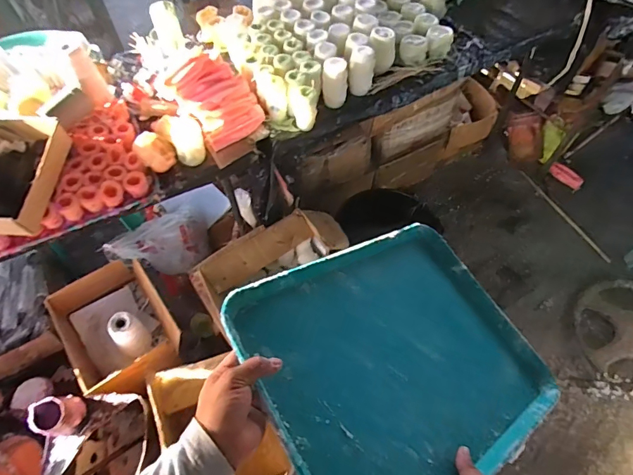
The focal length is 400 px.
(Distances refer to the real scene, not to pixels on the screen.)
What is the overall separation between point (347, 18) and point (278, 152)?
45.2cm

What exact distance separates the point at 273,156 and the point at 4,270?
0.923m

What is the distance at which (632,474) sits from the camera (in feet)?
3.974

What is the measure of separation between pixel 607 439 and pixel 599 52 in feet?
4.635

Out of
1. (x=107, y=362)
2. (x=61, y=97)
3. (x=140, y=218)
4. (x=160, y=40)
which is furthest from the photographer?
(x=140, y=218)

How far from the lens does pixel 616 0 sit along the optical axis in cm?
124.7

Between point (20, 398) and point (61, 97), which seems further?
point (20, 398)

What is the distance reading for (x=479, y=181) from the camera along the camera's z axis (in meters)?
1.763

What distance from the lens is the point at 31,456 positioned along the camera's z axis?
1.131 m

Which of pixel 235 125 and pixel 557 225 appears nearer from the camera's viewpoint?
pixel 235 125

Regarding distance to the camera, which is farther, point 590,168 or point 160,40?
point 590,168

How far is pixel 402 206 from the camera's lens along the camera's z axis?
1.392 metres

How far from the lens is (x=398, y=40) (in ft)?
3.751

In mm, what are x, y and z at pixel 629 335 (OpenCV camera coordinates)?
(1013, 319, 1350)

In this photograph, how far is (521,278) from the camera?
4.953ft

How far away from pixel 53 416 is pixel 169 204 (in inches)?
31.70

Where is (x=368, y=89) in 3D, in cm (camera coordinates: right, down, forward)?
(14.0, -40.2, 109.7)

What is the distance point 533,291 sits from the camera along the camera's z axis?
1.511 m

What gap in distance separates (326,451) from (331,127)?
2.672 feet

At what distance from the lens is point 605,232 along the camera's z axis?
1.618m

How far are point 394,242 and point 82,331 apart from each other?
107.5 centimetres

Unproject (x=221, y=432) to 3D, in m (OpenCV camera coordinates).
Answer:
(-0.094, 0.193, 0.391)

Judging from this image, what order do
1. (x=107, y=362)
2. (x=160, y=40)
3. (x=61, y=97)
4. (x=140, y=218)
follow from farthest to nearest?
(x=140, y=218) > (x=107, y=362) > (x=160, y=40) > (x=61, y=97)
